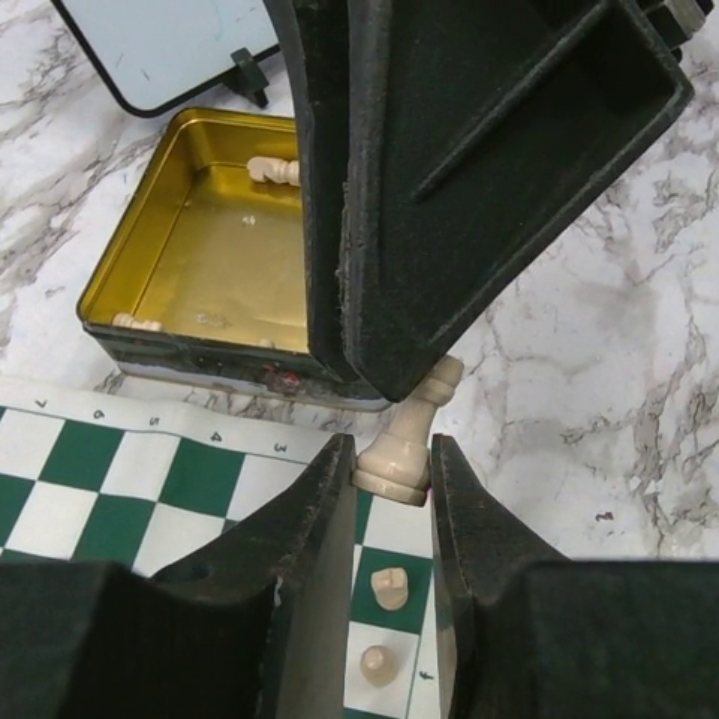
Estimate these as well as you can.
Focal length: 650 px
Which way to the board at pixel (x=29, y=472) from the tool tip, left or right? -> Left, that's it.
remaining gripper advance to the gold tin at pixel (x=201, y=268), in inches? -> Estimated 9.2 in.
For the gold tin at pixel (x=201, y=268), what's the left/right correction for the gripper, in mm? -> Roughly 134 mm to the left for the gold tin at pixel (x=201, y=268).
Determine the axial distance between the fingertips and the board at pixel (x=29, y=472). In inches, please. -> About 4.0 in, forward only.
